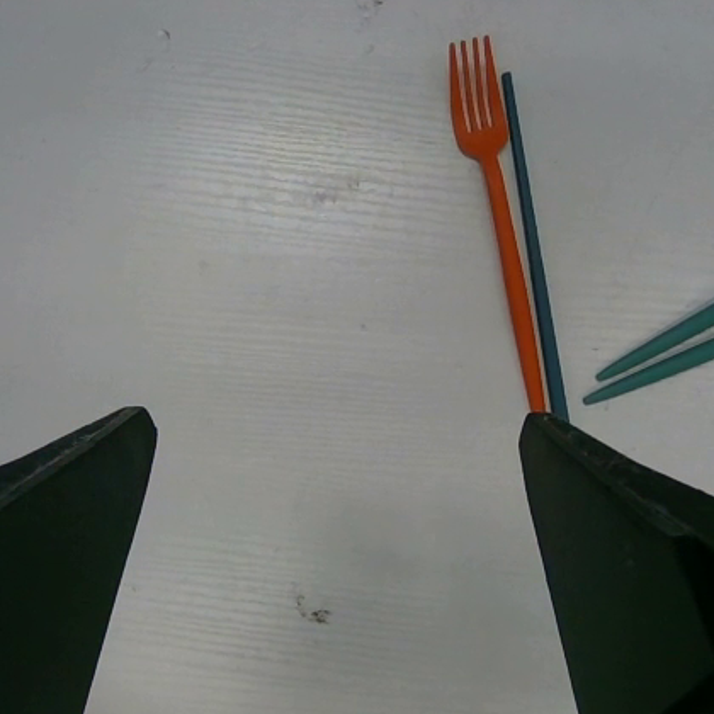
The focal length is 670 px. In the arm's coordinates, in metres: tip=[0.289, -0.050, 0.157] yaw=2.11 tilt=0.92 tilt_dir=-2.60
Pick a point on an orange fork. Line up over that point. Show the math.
Orange fork: pixel (478, 118)
Spot straight below the gripper: (348, 399)
Gap right in the image: about 0.057 m
Gap up in the image: about 0.122 m
Image right, in the arm's axes = (cos(yaw), sin(yaw)) = (cos(2.11), sin(2.11)) = (-0.513, 0.858)
Image up, in the arm's axes = (-sin(yaw), cos(yaw)) = (-0.858, -0.513)
Move = gap right * image right + gap up * image up = 0.057 * (-0.513, 0.858) + 0.122 * (-0.858, -0.513) = (-0.134, -0.014) m
Goal = tip + move = (0.289, -0.050) + (-0.134, -0.014) = (0.155, -0.064) m
Distance to move = sqrt((-0.134)^2 + (-0.014)^2) = 0.135 m
Lined up before the move (within 0.02 m)? 0.135 >= 0.02, so no
